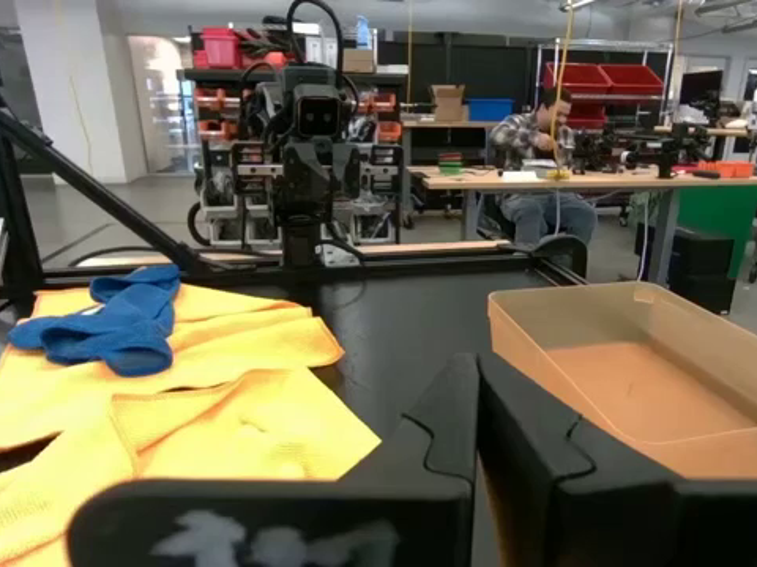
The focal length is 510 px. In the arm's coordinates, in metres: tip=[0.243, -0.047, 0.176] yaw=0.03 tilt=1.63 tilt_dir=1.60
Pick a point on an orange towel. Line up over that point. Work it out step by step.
Orange towel: pixel (265, 426)
Where the gripper would land: below the picture
Offset right in the picture ~ -0.127 m
Offset up in the picture ~ 0.228 m
Picture right, in the arm's axes = (cos(yaw), sin(yaw)) = (cos(0.03), sin(0.03)) = (1.000, 0.030)
Picture up, in the arm's axes = (-sin(yaw), cos(yaw)) = (-0.030, 1.000)
Move = offset right * picture right + offset up * picture up = -0.127 * (1.000, 0.030) + 0.228 * (-0.030, 1.000) = (-0.134, 0.224) m
New position = tip + move = (0.243, -0.047) + (-0.134, 0.224) = (0.109, 0.177) m
Distance to move = sqrt((-0.134)**2 + 0.224**2) = 0.261 m
Already lined up (within 0.02 m)? 0.261 >= 0.02, so no
